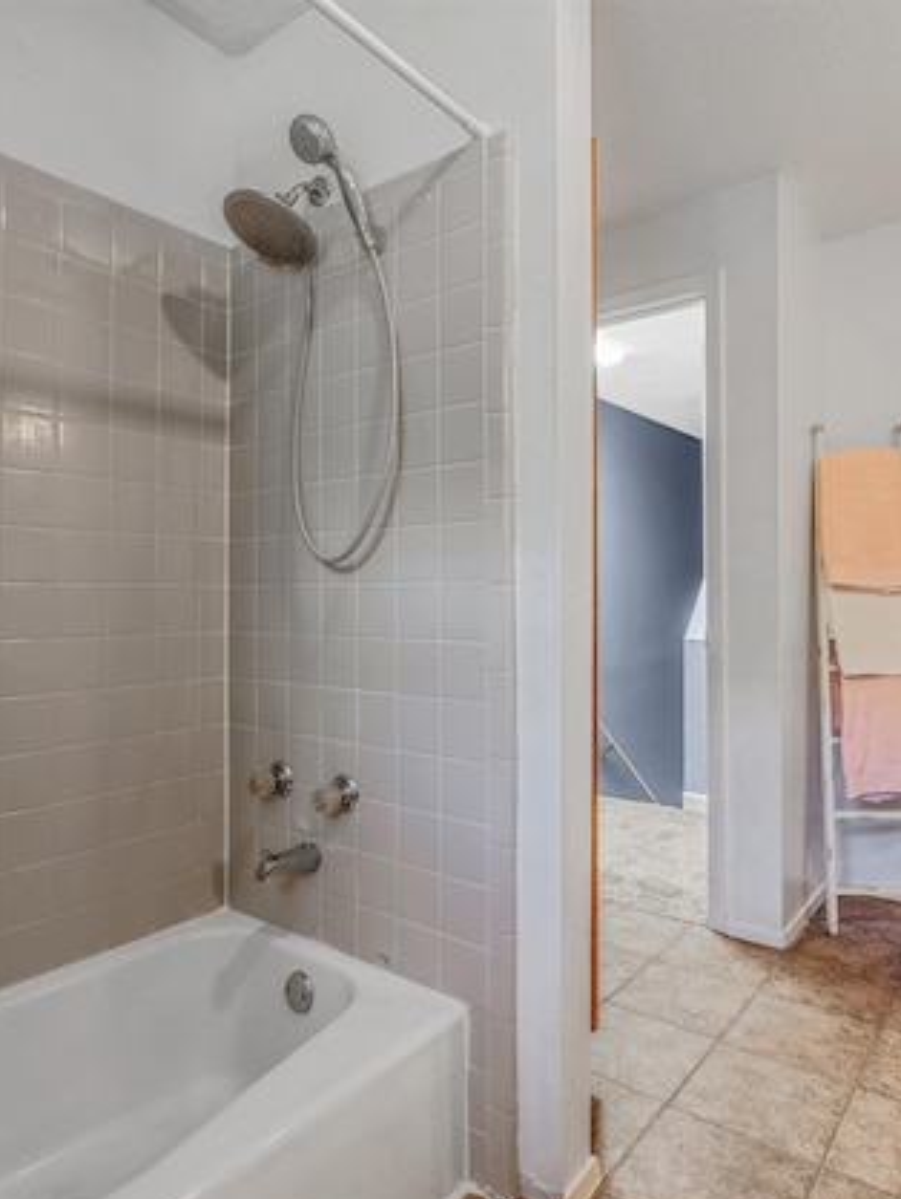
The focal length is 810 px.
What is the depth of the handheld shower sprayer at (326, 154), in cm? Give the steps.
Edge pixels: (294, 118), (382, 250)
Physical span ≈ 29.3 cm
Span in pixels = √((382 − 294)² + (250 − 118)²) = 159 px
Depth = focal length × physical span ÷ span in pixels = 810 × 29.3 ÷ 159 = 149.3 cm
